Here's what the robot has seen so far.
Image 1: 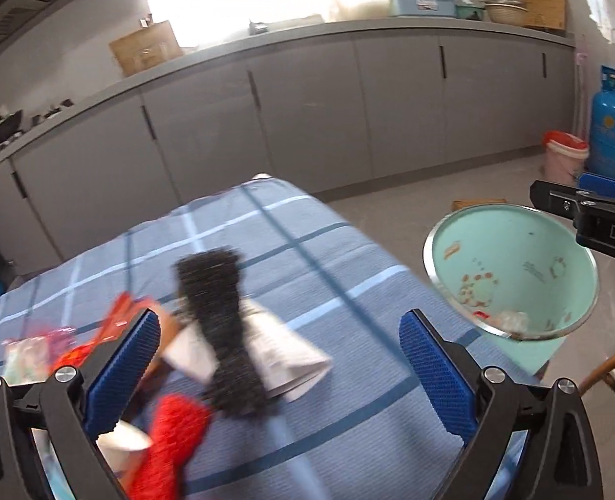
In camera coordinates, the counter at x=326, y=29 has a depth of 88.4 cm.
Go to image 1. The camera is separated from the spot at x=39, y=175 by 95.0 cm.
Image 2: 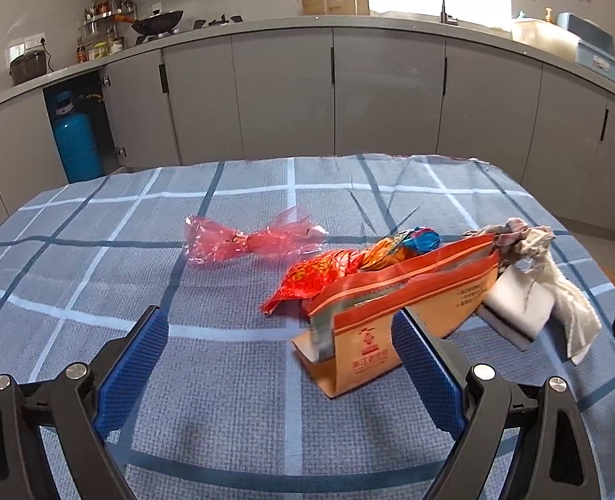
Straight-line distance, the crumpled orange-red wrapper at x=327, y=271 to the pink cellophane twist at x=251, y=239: 7.6 cm.
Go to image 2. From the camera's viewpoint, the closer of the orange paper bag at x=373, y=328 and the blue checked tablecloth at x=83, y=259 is the orange paper bag.
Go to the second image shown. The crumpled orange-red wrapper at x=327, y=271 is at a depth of 20.8 cm.
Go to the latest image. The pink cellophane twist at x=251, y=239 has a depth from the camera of 24.8 cm.
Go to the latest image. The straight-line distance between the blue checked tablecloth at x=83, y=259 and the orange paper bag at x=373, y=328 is 29.9 cm.
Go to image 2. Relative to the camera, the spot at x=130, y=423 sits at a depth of 14.3 cm.
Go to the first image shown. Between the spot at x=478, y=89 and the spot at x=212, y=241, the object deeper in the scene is the spot at x=478, y=89.
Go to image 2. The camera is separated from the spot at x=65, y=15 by 102.7 cm.
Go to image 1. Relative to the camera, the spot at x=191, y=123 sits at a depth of 101.6 cm.
